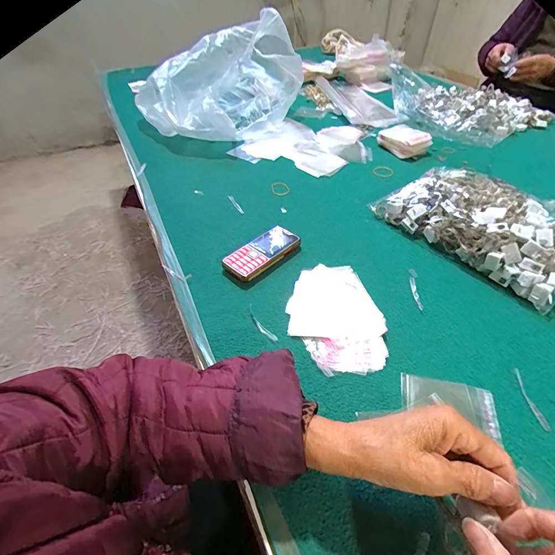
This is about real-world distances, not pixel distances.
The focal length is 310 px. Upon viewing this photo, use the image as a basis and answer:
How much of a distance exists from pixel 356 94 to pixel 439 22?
61.50 inches

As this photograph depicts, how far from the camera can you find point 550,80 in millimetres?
1077

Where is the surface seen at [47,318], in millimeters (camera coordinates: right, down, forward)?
(-784, 142, 1087)

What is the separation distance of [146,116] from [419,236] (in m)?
0.761

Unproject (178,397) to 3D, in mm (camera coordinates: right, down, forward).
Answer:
(-87, 107, 278)

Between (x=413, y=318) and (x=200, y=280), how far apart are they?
0.305 m

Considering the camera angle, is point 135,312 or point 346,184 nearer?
point 346,184

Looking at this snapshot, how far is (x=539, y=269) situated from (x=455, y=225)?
0.123 meters

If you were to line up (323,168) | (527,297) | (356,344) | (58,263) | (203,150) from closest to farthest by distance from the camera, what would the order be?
(356,344) < (527,297) < (323,168) < (203,150) < (58,263)

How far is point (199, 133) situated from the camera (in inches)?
30.11

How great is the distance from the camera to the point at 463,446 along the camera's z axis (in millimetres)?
215

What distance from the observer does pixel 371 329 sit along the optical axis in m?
0.391

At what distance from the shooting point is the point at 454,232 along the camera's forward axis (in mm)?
478

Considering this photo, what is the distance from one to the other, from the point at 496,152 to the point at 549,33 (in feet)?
2.437

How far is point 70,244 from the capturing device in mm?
1335

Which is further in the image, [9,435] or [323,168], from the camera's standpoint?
[323,168]

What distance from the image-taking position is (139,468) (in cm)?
27.9

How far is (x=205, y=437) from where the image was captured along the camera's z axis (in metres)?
0.257

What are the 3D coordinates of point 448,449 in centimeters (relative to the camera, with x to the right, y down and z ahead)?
(12.2, 12.3, 21.9)

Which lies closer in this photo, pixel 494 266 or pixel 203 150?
pixel 494 266

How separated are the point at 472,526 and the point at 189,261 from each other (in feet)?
1.452

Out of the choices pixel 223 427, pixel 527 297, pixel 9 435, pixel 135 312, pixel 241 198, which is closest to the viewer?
pixel 9 435

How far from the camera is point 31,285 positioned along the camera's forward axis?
3.859ft
